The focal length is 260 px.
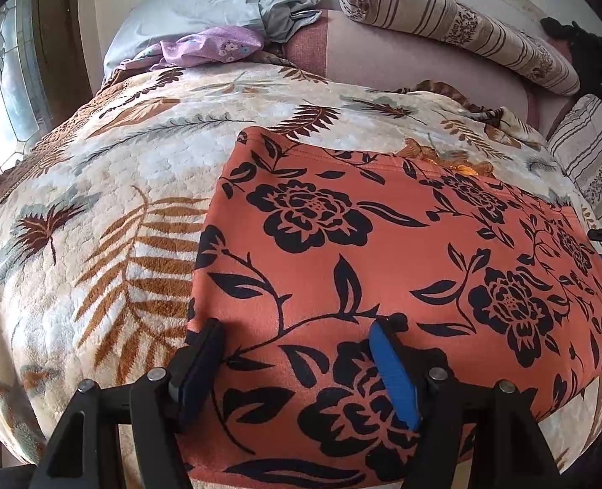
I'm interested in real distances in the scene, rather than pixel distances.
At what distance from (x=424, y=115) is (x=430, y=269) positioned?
405 mm

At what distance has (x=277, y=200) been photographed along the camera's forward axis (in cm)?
16.7

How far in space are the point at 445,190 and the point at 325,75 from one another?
47.4 centimetres

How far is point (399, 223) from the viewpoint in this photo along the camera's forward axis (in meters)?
0.164

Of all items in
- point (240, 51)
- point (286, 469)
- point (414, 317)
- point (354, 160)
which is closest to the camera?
point (286, 469)

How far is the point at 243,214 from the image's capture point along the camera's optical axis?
0.152 meters

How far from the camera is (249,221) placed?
15.0 cm

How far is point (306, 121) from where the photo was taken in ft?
1.050

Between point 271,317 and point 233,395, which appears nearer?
point 233,395

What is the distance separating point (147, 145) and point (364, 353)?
0.313m

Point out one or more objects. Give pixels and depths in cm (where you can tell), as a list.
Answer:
- grey-blue pillow (211,4)
- purple cloth (211,44): 39.9 cm
- leaf-patterned blanket (85,261): 14.0 cm

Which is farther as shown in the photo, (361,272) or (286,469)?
(361,272)

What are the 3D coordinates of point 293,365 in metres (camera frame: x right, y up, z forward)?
(-0.003, -0.050, 0.099)

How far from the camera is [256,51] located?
0.471m

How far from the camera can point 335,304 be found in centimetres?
12.0

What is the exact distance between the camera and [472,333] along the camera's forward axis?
108 mm

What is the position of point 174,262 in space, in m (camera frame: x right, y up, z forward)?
(-0.080, -0.011, 0.150)

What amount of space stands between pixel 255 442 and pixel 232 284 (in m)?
0.074
